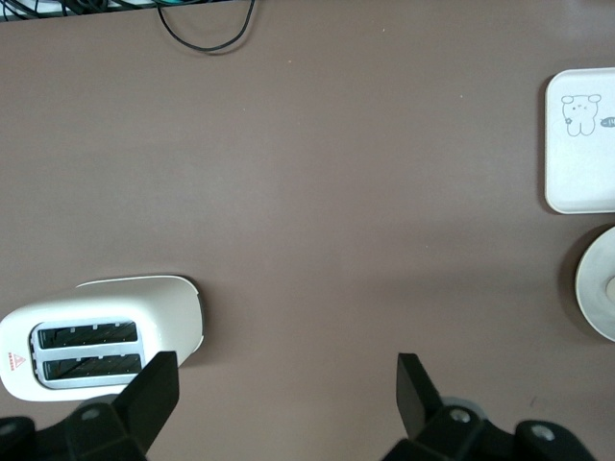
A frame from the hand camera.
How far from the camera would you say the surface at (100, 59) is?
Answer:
It's roughly 0.605 m from the lens.
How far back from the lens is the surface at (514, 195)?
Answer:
Its depth is about 0.594 m.
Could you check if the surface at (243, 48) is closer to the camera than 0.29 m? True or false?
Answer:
False
